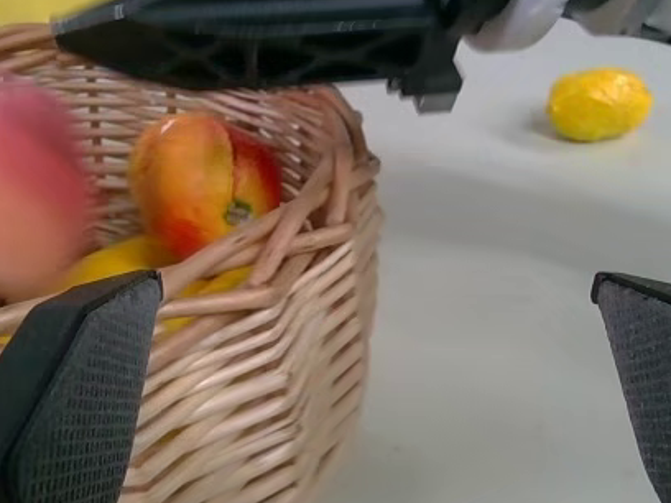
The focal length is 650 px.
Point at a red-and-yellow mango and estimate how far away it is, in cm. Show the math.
Pixel: (203, 179)
Opposite edges: (136, 209), (257, 141)
Apparent span = sqrt((257 - 136)**2 + (209 - 141)**2) = 139 px
Real span ~ 4.9 cm
Distance = focal length * real span / apparent span = 650 * 4.9 / 139 = 22.9 cm
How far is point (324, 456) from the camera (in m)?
0.190
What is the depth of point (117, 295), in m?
0.086
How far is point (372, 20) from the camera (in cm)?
12.7
